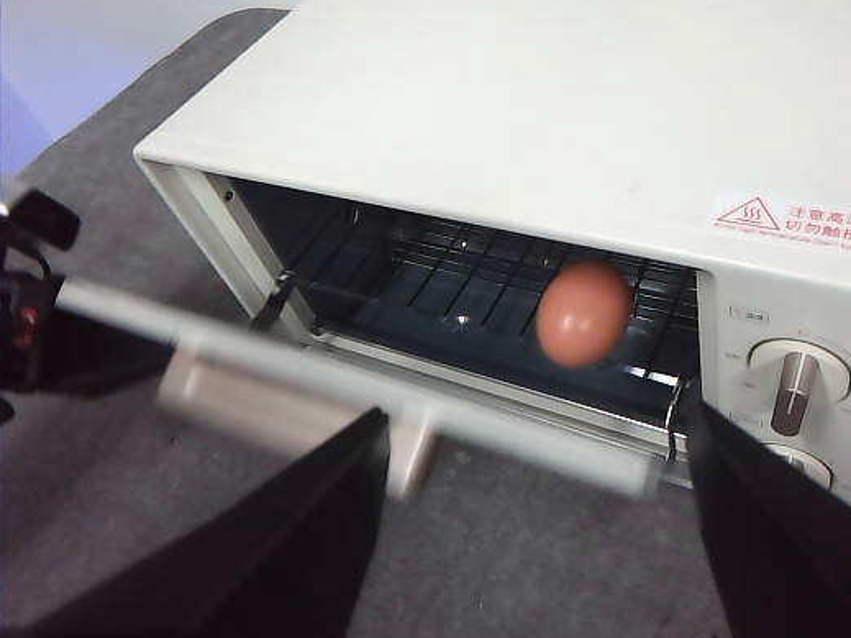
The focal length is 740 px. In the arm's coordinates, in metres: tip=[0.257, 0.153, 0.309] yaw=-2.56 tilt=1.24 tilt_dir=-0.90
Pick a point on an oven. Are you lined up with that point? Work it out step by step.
Oven: pixel (655, 74)
Going straight down, the gripper lands at: (618, 634)
Gap right in the image ~ 0.038 m
Gap up in the image ~ 0.230 m
Image right, in the arm's axes = (cos(yaw), sin(yaw)) = (cos(-2.56), sin(-2.56)) = (-0.836, -0.549)
Image up, in the arm's axes = (-sin(yaw), cos(yaw)) = (0.549, -0.836)
Move = gap right * image right + gap up * image up = 0.038 * (-0.836, -0.549) + 0.230 * (0.549, -0.836) = (0.095, -0.213) m
Goal = tip + move = (0.257, 0.153) + (0.095, -0.213) = (0.352, -0.060) m
Length of the move = sqrt(0.095**2 + (-0.213)**2) = 0.233 m
Lined up (within 0.02 m)? 0.233 >= 0.02, so no
